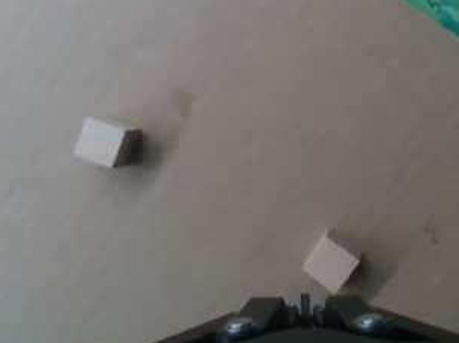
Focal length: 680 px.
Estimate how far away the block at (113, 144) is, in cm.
31.6
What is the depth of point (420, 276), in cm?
33.0
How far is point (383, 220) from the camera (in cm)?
33.2
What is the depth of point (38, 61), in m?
0.346
